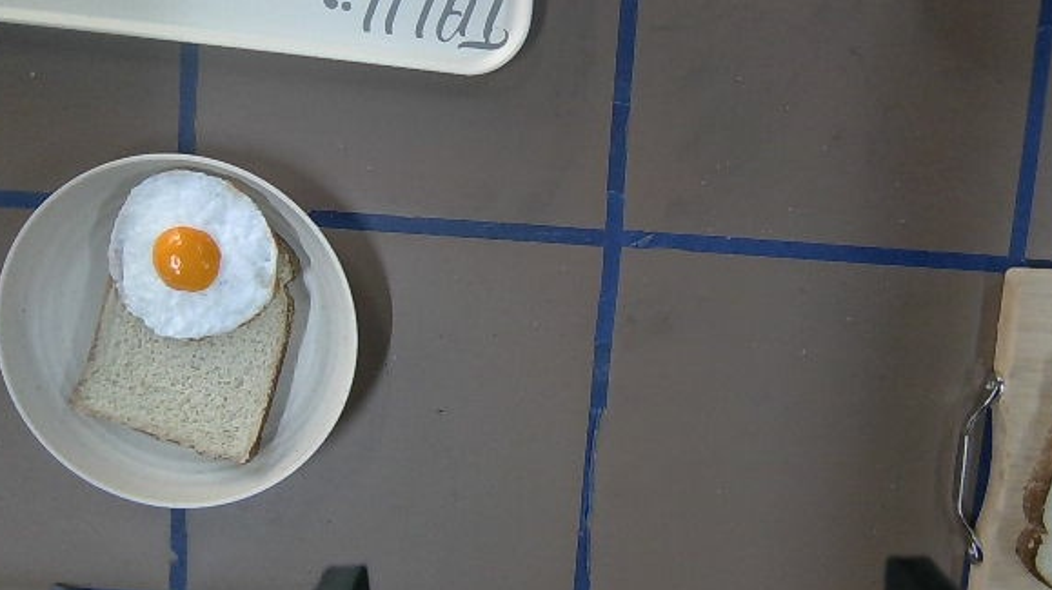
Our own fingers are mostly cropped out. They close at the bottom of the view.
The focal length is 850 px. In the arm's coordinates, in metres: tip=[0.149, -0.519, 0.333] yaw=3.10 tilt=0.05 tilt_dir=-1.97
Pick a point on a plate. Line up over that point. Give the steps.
Plate: pixel (40, 365)
Going straight down, the gripper lands at: (572, 338)
Offset right in the picture ≈ -0.302 m
Offset up in the picture ≈ -0.007 m
Picture right, in the arm's axes = (cos(yaw), sin(yaw)) = (cos(3.10), sin(3.10)) = (-0.999, 0.042)
Picture up, in the arm's axes = (-sin(yaw), cos(yaw)) = (-0.042, -0.999)
Move = offset right * picture right + offset up * picture up = -0.302 * (-0.999, 0.042) + (-0.007) * (-0.042, -0.999) = (0.302, -0.006) m
Goal = tip + move = (0.149, -0.519) + (0.302, -0.006) = (0.451, -0.525) m
Distance to move = sqrt(0.302^2 + (-0.006)^2) = 0.302 m
Lined up before the move (within 0.02 m)? 0.302 >= 0.02, so no
